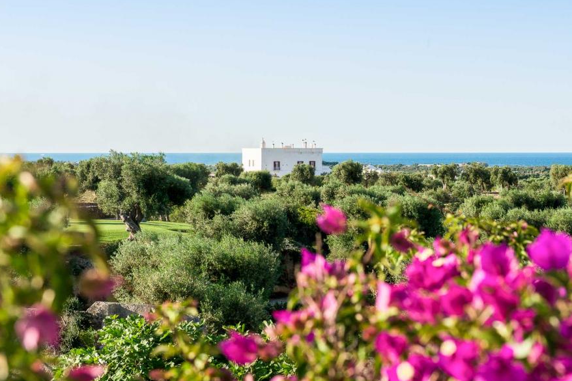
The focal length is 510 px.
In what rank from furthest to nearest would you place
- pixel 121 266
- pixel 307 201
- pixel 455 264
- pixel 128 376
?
pixel 307 201
pixel 121 266
pixel 128 376
pixel 455 264

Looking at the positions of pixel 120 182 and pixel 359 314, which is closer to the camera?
pixel 359 314

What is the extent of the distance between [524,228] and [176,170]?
45.9m

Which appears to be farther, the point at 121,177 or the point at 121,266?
the point at 121,177

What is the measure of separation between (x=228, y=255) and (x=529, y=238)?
543 inches

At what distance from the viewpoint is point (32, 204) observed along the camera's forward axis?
19005mm

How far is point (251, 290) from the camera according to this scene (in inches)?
638

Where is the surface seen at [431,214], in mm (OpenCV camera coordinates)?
(7565, 1254, 26475)

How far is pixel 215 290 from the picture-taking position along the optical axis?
13155 mm

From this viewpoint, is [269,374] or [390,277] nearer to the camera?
[269,374]

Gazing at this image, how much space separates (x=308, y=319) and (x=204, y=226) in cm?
2085

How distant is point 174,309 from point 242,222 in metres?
19.8

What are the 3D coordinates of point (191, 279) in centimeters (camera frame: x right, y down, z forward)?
(-248, 232, 1361)

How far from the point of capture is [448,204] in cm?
3463

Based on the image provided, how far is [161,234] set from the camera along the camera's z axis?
68.0ft

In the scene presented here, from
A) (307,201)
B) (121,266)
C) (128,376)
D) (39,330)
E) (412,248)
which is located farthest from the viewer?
(307,201)

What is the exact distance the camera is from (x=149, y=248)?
16.3 meters

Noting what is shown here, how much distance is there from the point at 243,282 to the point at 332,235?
7377mm

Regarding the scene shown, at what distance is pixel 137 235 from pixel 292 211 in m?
10.8

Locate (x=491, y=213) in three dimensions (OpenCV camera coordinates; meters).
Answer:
(10.45, 1.16, 25.80)

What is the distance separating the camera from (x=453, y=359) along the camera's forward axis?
4.08 ft

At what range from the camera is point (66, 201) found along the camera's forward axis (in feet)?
4.11

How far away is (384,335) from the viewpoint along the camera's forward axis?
142 cm
